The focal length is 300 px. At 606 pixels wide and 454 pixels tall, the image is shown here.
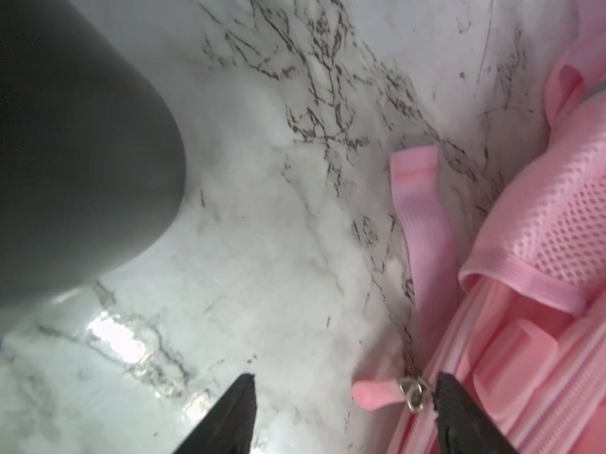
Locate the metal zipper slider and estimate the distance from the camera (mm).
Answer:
(412, 392), 125 mm

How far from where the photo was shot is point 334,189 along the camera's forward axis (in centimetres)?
13.5

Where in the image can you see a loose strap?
[425,225]

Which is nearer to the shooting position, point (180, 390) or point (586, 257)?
point (586, 257)

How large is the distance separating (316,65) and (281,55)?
0.01 m

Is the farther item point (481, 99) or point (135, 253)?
point (481, 99)

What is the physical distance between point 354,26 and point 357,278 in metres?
0.11

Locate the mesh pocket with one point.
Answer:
[586,207]

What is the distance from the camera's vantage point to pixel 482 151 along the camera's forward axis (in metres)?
0.14

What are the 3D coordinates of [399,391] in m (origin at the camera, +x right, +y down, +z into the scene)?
(0.045, 0.071, 0.135)

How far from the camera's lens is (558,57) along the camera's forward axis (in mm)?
145

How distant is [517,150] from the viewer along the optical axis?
0.15m

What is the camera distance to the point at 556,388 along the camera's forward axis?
0.310ft

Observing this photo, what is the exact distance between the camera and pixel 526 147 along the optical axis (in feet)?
0.49

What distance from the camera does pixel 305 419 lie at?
0.15m

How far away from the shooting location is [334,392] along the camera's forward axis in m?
0.15

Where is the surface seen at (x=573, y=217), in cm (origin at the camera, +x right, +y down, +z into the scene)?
(9.9, -0.3, 9.8)

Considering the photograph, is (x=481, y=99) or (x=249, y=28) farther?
(x=481, y=99)

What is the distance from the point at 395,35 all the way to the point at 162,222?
12.5cm
